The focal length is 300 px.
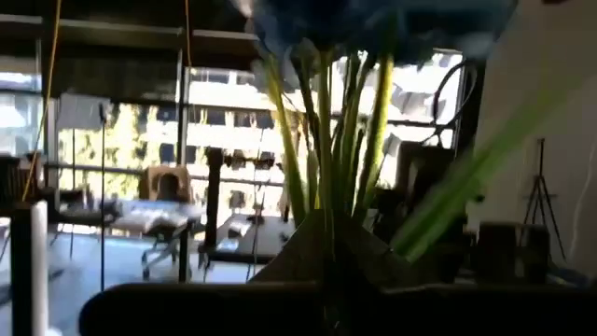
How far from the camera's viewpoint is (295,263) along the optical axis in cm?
6.6

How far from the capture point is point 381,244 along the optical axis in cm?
7.5

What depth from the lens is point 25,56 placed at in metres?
2.718

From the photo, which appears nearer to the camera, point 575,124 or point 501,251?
point 501,251

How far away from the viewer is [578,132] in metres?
2.675

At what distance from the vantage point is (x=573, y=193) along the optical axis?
273.0 cm

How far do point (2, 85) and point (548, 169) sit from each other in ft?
16.749

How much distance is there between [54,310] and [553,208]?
4.395 m

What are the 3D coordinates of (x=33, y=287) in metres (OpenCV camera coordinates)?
(-1.743, 0.753, 1.943)

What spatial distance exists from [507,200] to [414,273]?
363.8 centimetres

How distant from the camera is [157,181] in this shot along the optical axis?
3.130 meters

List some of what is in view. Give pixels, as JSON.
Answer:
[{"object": "blooms", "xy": [374, 22]}, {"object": "green stems", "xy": [327, 160]}]

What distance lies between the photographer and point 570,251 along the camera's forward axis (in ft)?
9.068

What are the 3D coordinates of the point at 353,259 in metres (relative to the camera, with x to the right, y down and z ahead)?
(0.013, 0.022, 0.073)

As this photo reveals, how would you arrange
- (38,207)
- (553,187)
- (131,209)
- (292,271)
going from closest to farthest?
(292,271) → (38,207) → (131,209) → (553,187)

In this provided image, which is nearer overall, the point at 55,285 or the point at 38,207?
the point at 38,207

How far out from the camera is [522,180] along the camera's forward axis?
2.955 meters

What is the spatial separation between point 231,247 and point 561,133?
3154 millimetres
